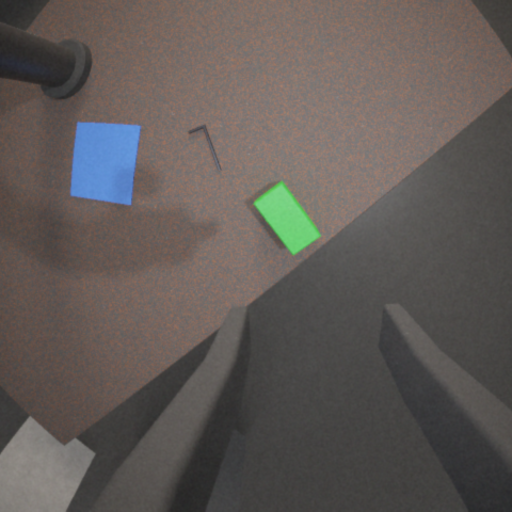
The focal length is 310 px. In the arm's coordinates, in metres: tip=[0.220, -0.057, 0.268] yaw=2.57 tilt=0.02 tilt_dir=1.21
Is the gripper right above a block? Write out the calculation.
Block: pixel (287, 218)
Going straight down, the gripper lands at: (293, 210)
Gap right in the image: about -0.008 m
Gap up in the image: about -0.008 m
Image right, in the arm's axes = (cos(yaw), sin(yaw)) = (cos(2.57), sin(2.57)) = (-0.841, 0.541)
Image up, in the arm's axes = (-sin(yaw), cos(yaw)) = (-0.541, -0.841)
Move = gap right * image right + gap up * image up = -0.008 * (-0.841, 0.541) + (-0.008) * (-0.541, -0.841) = (0.011, 0.002) m
Target = tip + move = (0.220, -0.057) + (0.011, 0.002) = (0.231, -0.055) m
Distance to move = sqrt(0.011^2 + 0.002^2) = 0.011 m
Lined up (within 0.02 m)? 0.011 < 0.02, so yes
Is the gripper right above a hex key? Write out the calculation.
Hex key: pixel (209, 143)
Going straight down, the gripper lands at: (293, 210)
Gap right in the image: about -0.101 m
Gap up in the image: about 0.079 m
Image right, in the arm's axes = (cos(yaw), sin(yaw)) = (cos(2.57), sin(2.57)) = (-0.841, 0.541)
Image up, in the arm's axes = (-sin(yaw), cos(yaw)) = (-0.541, -0.841)
Move = gap right * image right + gap up * image up = -0.101 * (-0.841, 0.541) + 0.079 * (-0.541, -0.841) = (0.042, -0.121) m
Target = tip + move = (0.220, -0.057) + (0.042, -0.121) = (0.262, -0.178) m
Distance to move = sqrt(0.042^2 + (-0.121)^2) = 0.128 m
Lined up (within 0.02 m)? 0.128 >= 0.02, so no
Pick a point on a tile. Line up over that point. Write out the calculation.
Tile: pixel (105, 161)
Going straight down, the gripper lands at: (293, 210)
Gap right in the image: about -0.250 m
Gap up in the image: about 0.070 m
Image right, in the arm's axes = (cos(yaw), sin(yaw)) = (cos(2.57), sin(2.57)) = (-0.841, 0.541)
Image up, in the arm's axes = (-sin(yaw), cos(yaw)) = (-0.541, -0.841)
Move = gap right * image right + gap up * image up = -0.250 * (-0.841, 0.541) + 0.070 * (-0.541, -0.841) = (0.172, -0.194) m
Target = tip + move = (0.220, -0.057) + (0.172, -0.194) = (0.392, -0.251) m
Distance to move = sqrt(0.172^2 + (-0.194)^2) = 0.259 m
Lined up before the move (within 0.02 m)? 0.259 >= 0.02, so no
